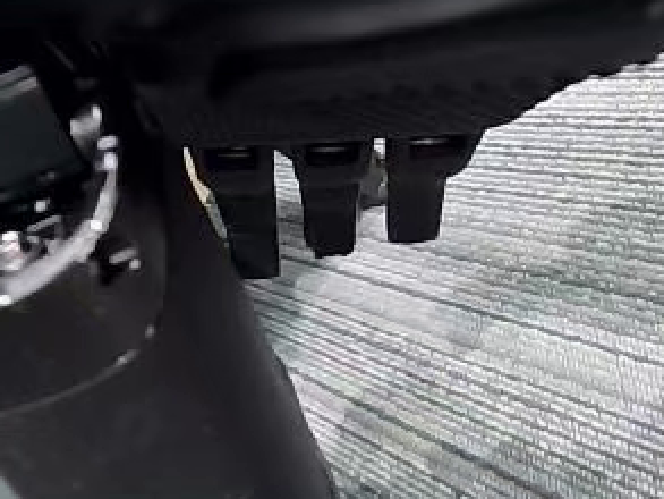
what depth is the point at (166, 379) at
(in inches) Return JSON.
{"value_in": 2.3}

what depth is the point at (241, 461) at
(in inches) Return JSON.
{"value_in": 2.7}

what depth is the point at (125, 413) at
(in inches) Return JSON.
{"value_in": 2.3}

what depth is the point at (261, 423) at
(in inches) Return JSON.
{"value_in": 2.8}

what depth is the point at (184, 452) at
(in inches) Return JSON.
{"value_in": 2.5}

what depth is the point at (139, 248) at
(in inches) Return JSON.
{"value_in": 2.1}

Calculate the distance from the point at (209, 130) to the point at (139, 248). (in inches) Return JSON.
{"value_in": 0.6}

